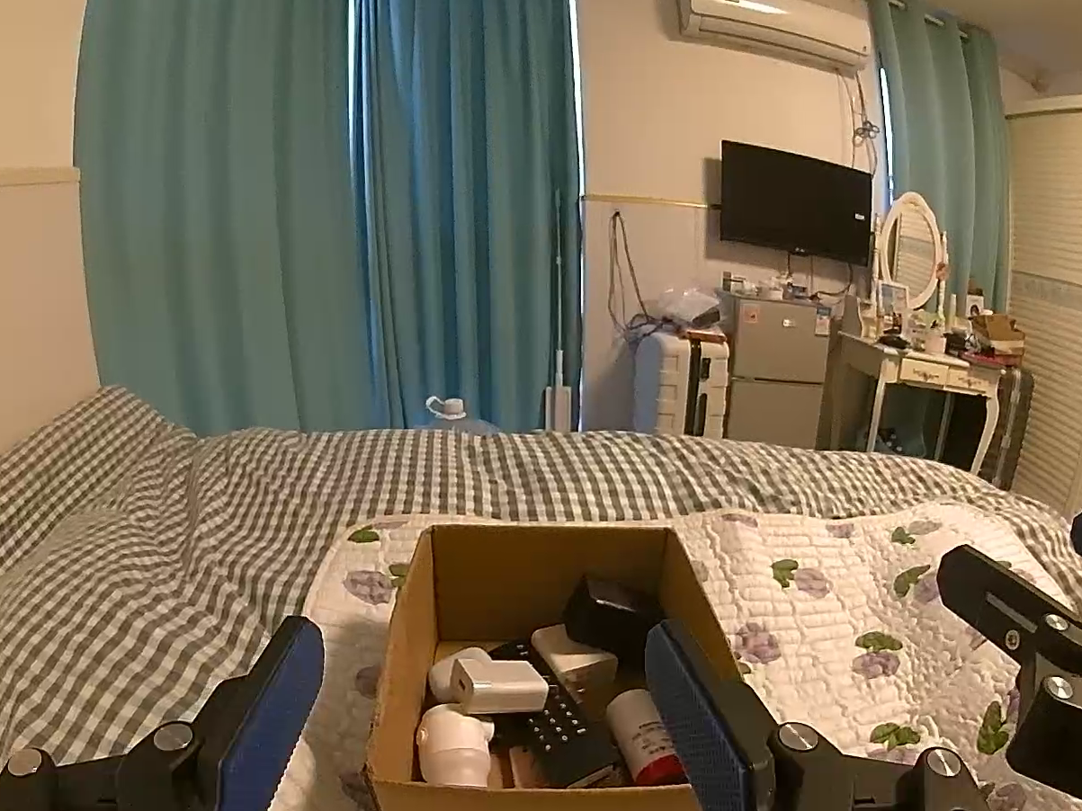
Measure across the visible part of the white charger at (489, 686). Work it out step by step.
Physical size ~ 6.0 cm
Endpoints: (451, 686), (548, 686)
Size in the image = 548 - 451 = 97 px
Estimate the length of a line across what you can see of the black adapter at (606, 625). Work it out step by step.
Physical size ~ 4.8 cm
Endpoints: (596, 648), (625, 587)
Size in the image = sqrt((625 - 596)**2 + (648 - 587)**2) = 68 px
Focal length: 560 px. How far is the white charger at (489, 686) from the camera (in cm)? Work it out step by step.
Distance = focal length * physical size / size in the image = 560 * 6.0 / 97 = 34.6 cm
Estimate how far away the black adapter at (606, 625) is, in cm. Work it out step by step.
Distance = focal length * physical size / size in the image = 560 * 4.8 / 68 = 39.5 cm
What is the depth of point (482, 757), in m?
0.293
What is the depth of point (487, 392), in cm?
242.1
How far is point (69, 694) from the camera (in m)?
0.261
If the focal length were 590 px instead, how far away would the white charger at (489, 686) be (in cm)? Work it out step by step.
Distance = focal length * physical size / size in the image = 590 * 6.0 / 97 = 36.5 cm
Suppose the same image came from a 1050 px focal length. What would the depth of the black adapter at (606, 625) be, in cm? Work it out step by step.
Distance = focal length * physical size / size in the image = 1050 * 4.8 / 68 = 74.1 cm
